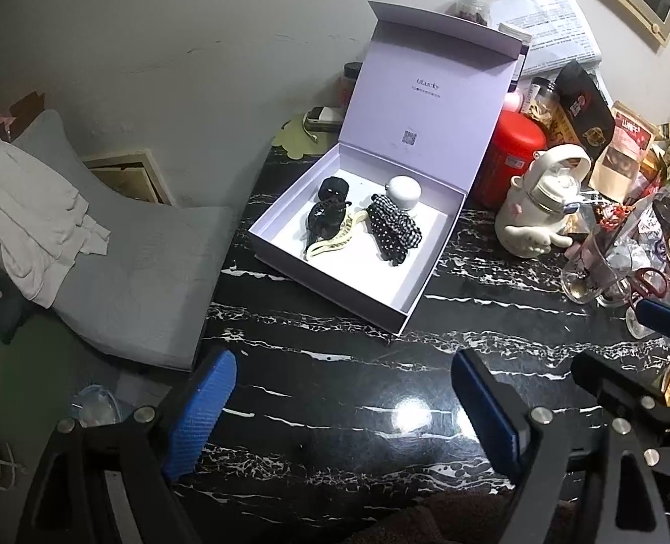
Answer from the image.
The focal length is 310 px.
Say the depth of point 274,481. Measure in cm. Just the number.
28.1
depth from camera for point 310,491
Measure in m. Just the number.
0.275
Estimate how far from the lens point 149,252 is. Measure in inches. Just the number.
30.2
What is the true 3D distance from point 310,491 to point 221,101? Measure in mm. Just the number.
758
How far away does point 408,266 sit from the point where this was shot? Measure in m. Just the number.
0.421
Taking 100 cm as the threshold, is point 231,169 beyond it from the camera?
no
